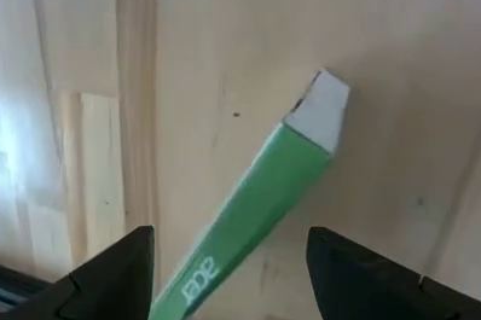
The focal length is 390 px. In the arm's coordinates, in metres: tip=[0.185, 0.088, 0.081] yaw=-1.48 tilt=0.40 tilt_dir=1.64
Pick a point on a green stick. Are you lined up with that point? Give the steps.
Green stick: at (242, 220)
Spot straight below the gripper: (235, 238)
Gap right in the image: about 0.002 m
Gap up in the image: about 0.007 m
Image right, in the arm's axes = (cos(yaw), sin(yaw)) = (cos(-1.48), sin(-1.48)) = (0.091, -0.996)
Image up, in the arm's axes = (-sin(yaw), cos(yaw)) = (0.996, 0.091)
Move = gap right * image right + gap up * image up = 0.002 * (0.091, -0.996) + 0.007 * (0.996, 0.091) = (0.007, -0.001) m
Target = tip + move = (0.185, 0.088) + (0.007, -0.001) = (0.192, 0.087) m
Distance to move = sqrt(0.007^2 + (-0.001)^2) = 0.007 m
Lined up (within 0.02 m)? 0.007 < 0.02, so yes
